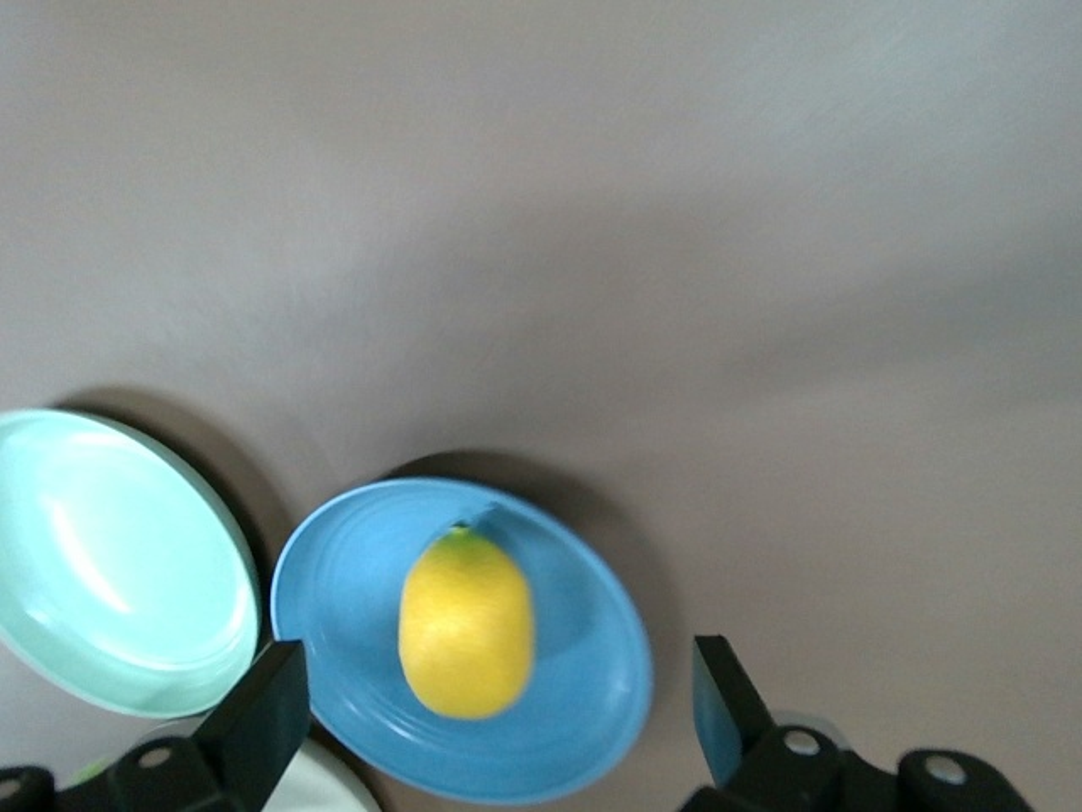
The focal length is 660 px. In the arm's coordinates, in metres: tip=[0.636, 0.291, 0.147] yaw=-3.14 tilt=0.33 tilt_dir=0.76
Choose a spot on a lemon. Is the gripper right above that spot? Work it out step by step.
Lemon: at (465, 623)
Where the gripper would land: (596, 431)
Error right in the picture ≈ -0.048 m
Error up in the picture ≈ -0.073 m
Picture right, in the arm's axes = (cos(yaw), sin(yaw)) = (cos(-3.14), sin(-3.14)) = (-1.000, -0.002)
Picture up, in the arm's axes = (-sin(yaw), cos(yaw)) = (0.002, -1.000)
Move = error right * picture right + error up * picture up = -0.048 * (-1.000, -0.002) + (-0.073) * (0.002, -1.000) = (0.048, 0.073) m
New position = tip + move = (0.636, 0.291) + (0.048, 0.073) = (0.684, 0.364) m
Length of the move = sqrt(0.048^2 + 0.073^2) = 0.087 m
Lined up (within 0.02 m)? 0.087 >= 0.02, so no
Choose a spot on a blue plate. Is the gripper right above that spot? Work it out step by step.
Blue plate: at (585, 718)
Where the gripper would land: (596, 431)
Error right in the picture ≈ 0.000 m
Error up in the picture ≈ -0.155 m
Picture right, in the arm's axes = (cos(yaw), sin(yaw)) = (cos(-3.14), sin(-3.14)) = (-1.000, -0.002)
Picture up, in the arm's axes = (-sin(yaw), cos(yaw)) = (0.002, -1.000)
Move = error right * picture right + error up * picture up = 0.000 * (-1.000, -0.002) + (-0.155) * (0.002, -1.000) = (0.000, 0.155) m
New position = tip + move = (0.636, 0.291) + (0.000, 0.155) = (0.636, 0.446) m
Length of the move = sqrt(0.000^2 + 0.155^2) = 0.155 m
Lined up (within 0.02 m)? 0.155 >= 0.02, so no
